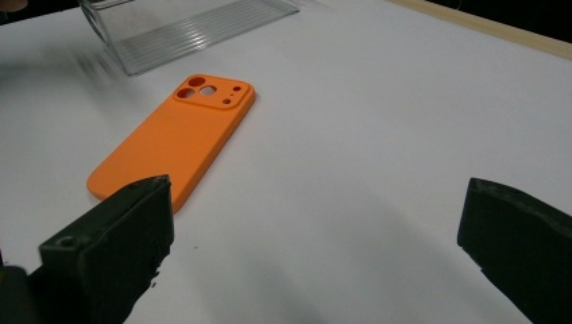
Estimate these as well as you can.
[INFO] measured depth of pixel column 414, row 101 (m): 0.27
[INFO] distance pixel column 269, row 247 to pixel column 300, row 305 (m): 0.04
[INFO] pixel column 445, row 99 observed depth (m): 0.27
